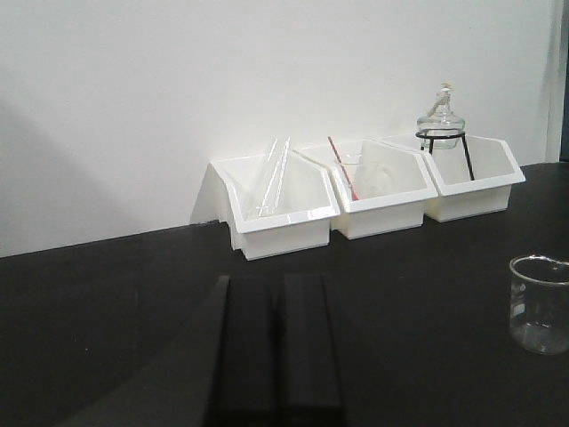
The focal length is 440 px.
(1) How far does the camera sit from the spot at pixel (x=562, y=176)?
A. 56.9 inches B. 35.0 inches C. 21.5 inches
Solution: B. 35.0 inches
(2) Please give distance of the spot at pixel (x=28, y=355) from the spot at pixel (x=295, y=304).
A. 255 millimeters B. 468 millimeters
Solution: B. 468 millimeters
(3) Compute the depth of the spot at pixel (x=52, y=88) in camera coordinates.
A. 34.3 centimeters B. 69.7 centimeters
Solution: B. 69.7 centimeters
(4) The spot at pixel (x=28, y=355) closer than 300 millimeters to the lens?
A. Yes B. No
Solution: B. No
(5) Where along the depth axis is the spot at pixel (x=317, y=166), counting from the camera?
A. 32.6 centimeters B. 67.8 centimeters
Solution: B. 67.8 centimeters
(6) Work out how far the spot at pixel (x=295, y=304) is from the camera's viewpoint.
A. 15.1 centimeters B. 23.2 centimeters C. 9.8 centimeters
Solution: C. 9.8 centimeters
